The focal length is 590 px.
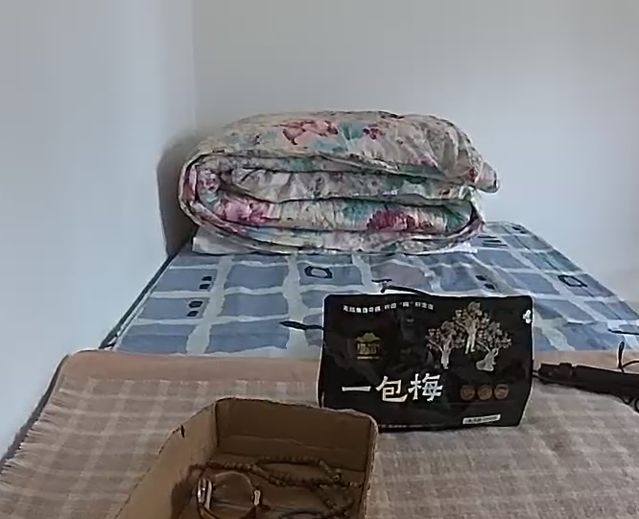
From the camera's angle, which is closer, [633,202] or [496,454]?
[496,454]

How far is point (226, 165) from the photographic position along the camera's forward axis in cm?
130.9

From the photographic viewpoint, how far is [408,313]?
1.998ft

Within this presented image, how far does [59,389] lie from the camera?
26.26 inches

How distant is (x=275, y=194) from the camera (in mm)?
1351

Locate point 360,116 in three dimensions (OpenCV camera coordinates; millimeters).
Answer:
(101, -347, 1402)

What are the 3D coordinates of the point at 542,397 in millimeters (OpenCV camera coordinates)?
(285, 164, 699)

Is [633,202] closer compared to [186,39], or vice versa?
[186,39]

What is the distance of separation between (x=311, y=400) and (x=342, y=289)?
460 mm

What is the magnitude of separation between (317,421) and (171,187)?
3.375ft

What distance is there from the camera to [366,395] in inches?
23.77

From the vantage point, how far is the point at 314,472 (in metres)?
0.53

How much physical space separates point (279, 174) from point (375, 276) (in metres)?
0.33

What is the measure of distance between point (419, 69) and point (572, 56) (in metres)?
0.53

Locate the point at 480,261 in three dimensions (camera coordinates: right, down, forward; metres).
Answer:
(0.379, -0.004, 1.368)

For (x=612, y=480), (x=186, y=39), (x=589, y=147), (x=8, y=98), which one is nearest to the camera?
(x=612, y=480)

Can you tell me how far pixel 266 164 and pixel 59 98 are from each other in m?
0.63

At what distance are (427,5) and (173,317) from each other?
1.29m

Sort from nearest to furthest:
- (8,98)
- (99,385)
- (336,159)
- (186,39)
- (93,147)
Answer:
(8,98), (99,385), (93,147), (336,159), (186,39)

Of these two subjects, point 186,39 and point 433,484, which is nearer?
point 433,484

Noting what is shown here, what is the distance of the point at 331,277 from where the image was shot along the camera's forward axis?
3.911ft

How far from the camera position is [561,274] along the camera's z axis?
1.31 metres

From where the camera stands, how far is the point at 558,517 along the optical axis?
1.550 feet
